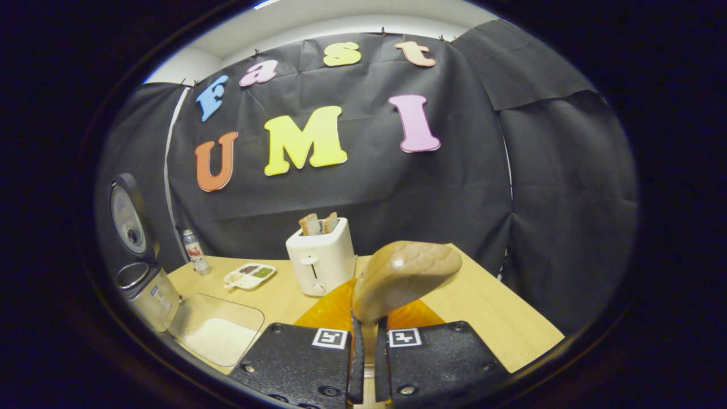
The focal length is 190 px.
Question: Seen from the camera, which is farther off, the wooden spoon at 404,278 or the spot at pixel 402,140?
Answer: The spot at pixel 402,140.

Question: Between the spot at pixel 297,153 and the spot at pixel 308,268, which is at greater depth?
Answer: The spot at pixel 297,153.

Question: I'd like to know the distance between the spot at pixel 308,268 and the wooden spoon at 404,278. Round it. Spell it out.
Answer: Thirty-five centimetres.

Question: Where along the depth axis is the spot at pixel 228,293, counting from the camera? Round it. Spell it out.
Answer: Thirty-six centimetres.

Question: How far from the camera would you say the spot at pixel 303,224 is? Round it. Spell it out.
Answer: Forty-two centimetres.

Question: Camera-to-spot at pixel 394,147 range? Round it. Spell it out.
Answer: Sixty-six centimetres.

Question: Camera distance of the spot at pixel 508,271? Round it. Spell it out.
Answer: Seventy-one centimetres.

